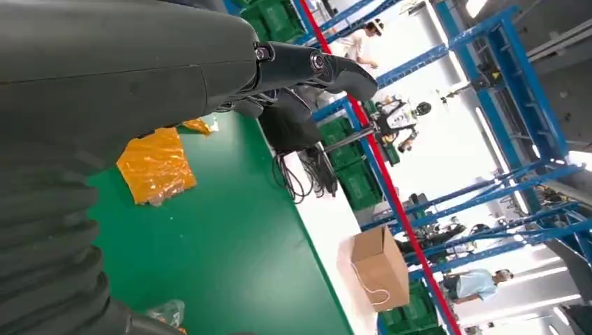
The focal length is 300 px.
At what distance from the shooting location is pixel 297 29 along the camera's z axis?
2.188m

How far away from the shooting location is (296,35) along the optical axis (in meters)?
2.203

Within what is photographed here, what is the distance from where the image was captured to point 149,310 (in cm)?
32.3

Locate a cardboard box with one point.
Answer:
(380,269)
